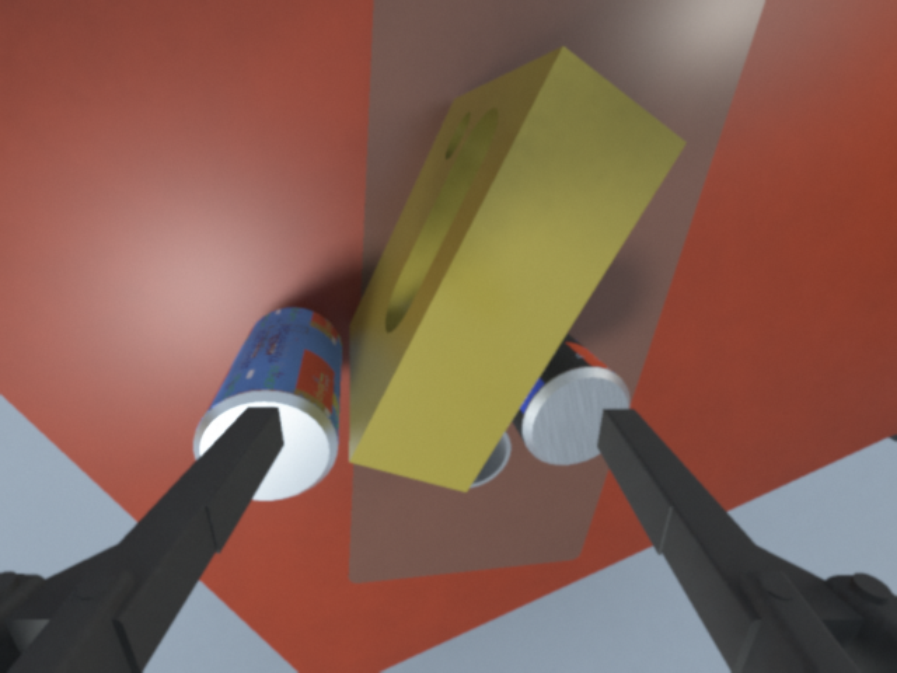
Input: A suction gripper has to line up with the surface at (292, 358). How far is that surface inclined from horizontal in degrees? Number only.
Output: 90
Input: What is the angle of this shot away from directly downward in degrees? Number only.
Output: 27
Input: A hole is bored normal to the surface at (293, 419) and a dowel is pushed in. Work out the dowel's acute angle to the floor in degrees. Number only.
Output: 90
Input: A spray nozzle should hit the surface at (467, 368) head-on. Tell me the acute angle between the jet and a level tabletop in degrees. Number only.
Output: 90
